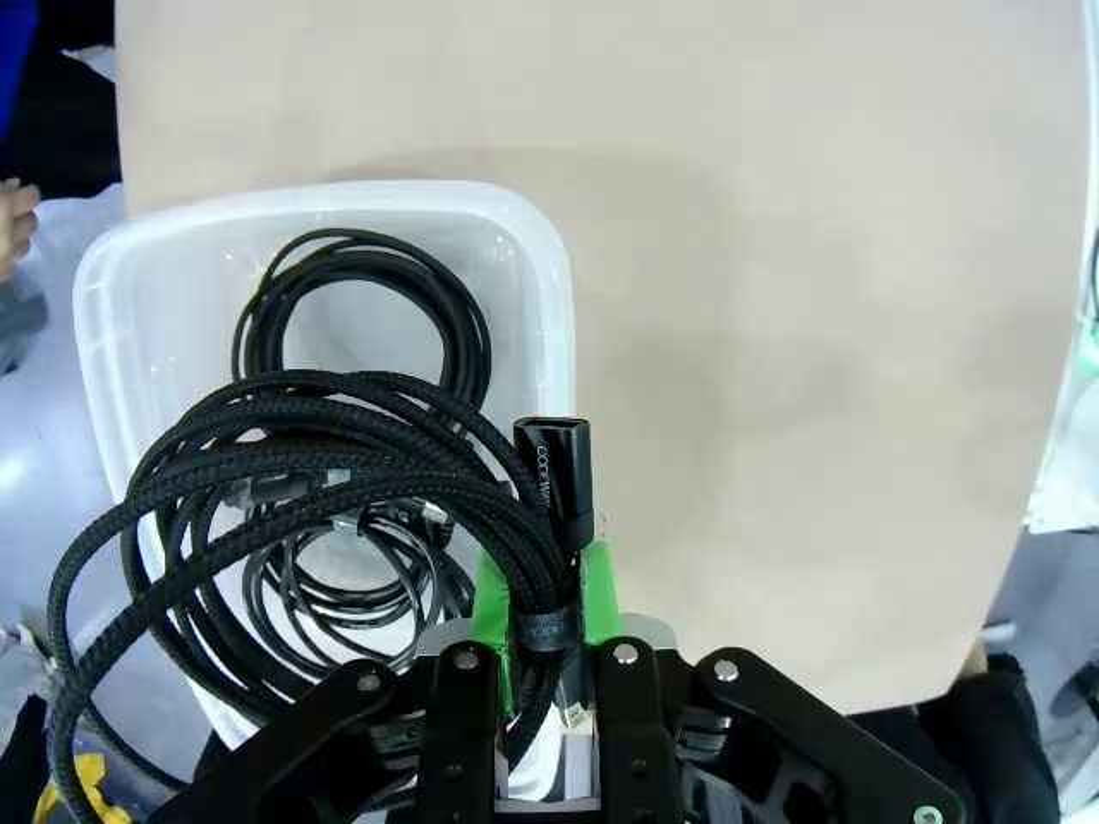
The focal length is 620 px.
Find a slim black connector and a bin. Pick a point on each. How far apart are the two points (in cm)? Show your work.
Slim black connector: at (558, 472), depth ≈ 13.6 cm
Bin: at (103, 309), depth ≈ 21.4 cm
Offset in the image plane ≈ 20.0 cm
Depth offset = 21.4 - 13.6 = 7.8 cm
Total distance = √(offset in the image plane² + depth offset²) = √(20.0² + 7.8²) = 21.5 cm
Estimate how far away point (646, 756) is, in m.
0.08
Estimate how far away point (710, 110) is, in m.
0.27
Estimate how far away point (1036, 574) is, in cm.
143.9
